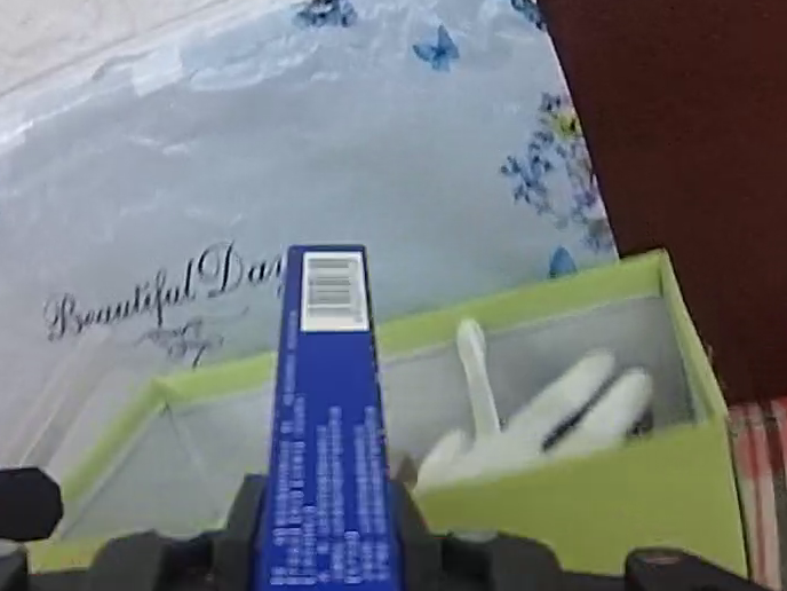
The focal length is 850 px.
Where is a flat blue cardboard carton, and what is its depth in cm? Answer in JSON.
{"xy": [328, 464], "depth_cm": 11.7}
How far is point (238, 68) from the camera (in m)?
0.399
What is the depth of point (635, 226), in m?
0.375
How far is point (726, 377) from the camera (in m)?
0.392
